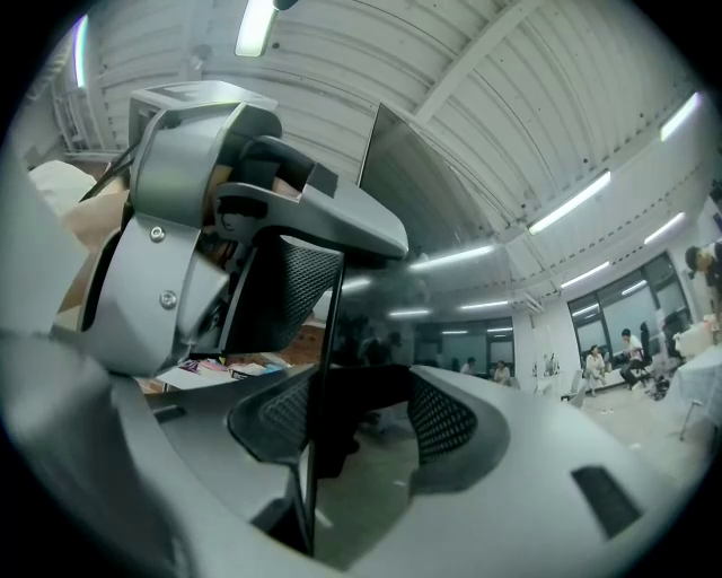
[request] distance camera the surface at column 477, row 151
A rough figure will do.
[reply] Roughly 122 cm from the viewpoint.
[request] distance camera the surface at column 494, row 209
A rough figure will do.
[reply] Roughly 176 cm from the viewpoint.
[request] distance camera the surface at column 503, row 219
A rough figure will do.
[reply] Roughly 186 cm from the viewpoint.
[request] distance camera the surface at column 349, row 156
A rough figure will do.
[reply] Roughly 145 cm from the viewpoint.
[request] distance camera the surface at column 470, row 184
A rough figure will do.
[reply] Roughly 154 cm from the viewpoint.
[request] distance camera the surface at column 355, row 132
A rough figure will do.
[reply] Roughly 123 cm from the viewpoint.
